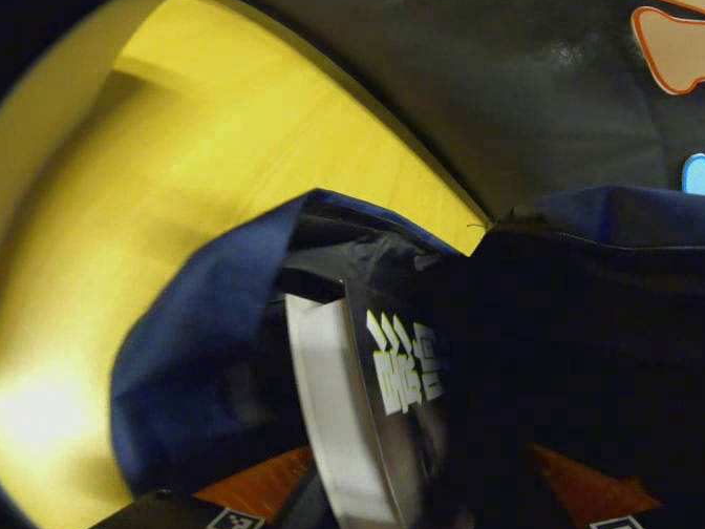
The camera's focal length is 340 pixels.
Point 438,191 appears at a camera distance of 45.2 cm.
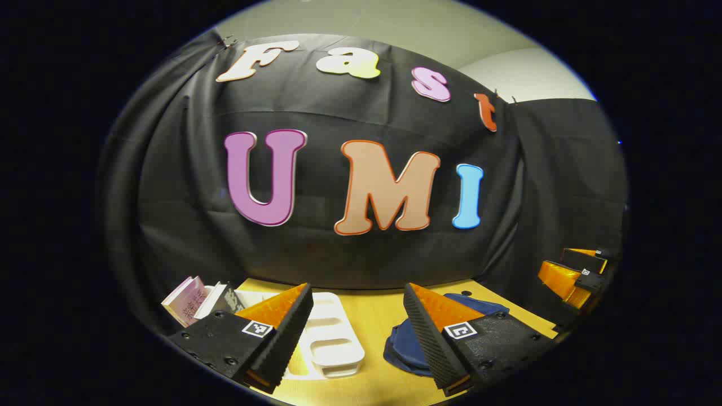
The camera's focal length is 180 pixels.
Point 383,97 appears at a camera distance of 46.0 cm.
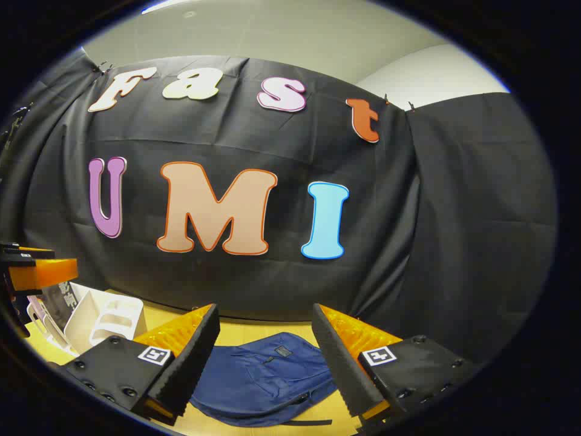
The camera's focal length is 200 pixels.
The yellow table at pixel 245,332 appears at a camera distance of 55.7 cm.
